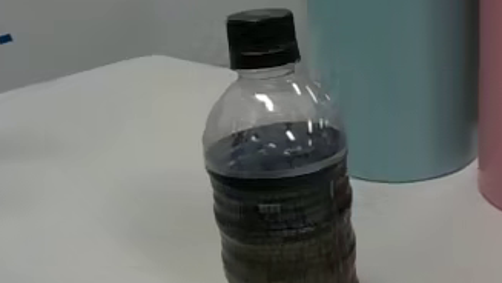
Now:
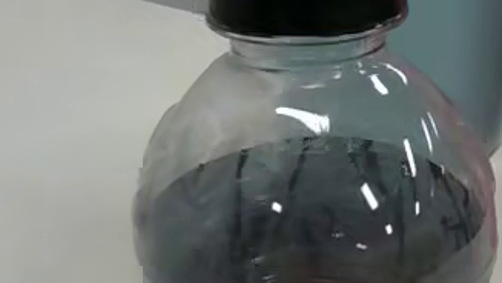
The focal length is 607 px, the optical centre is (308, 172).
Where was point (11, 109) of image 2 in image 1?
[136, 146]
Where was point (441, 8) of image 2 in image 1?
[409, 67]
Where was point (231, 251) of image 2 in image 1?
[233, 142]
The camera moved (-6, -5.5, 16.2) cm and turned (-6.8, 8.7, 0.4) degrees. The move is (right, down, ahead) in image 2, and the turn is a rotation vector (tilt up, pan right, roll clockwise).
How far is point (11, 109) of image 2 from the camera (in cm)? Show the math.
Same point in image 1: (136, 146)
Lens distortion: small
Corrected for the turn = (136, 146) rotated by (6.8, -8.7, -0.4) degrees = (28, 71)
Shift in y = 71 - 109 = -38 px
Pixels from centre = 71 - 172 = -101 px
Depth = (focal length * move down - pixels from centre * move ahead) / shift = (607 * (-5.5) - (-101) * 16.2) / (-38) = (-3338.5 - (-1636.2)) / (-38) = -1702.3 / (-38) = 44.8 cm
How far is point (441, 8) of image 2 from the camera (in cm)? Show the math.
Same point in image 1: (409, 67)
Lens distortion: small
Corrected for the turn = (409, 67) rotated by (6.8, -8.7, -0.4) degrees = (316, -8)
Shift in x = 316 - 441 = -125 px
Pixels from centre = 316 - 308 = 8 px
Depth = (focal length * move right - pixels from centre * move ahead) / shift = (607 * (-6) - 8 * 16.2) / (-125) = (-3642 - 129.6) / (-125) = -3771.6 / (-125) = 30.2 cm
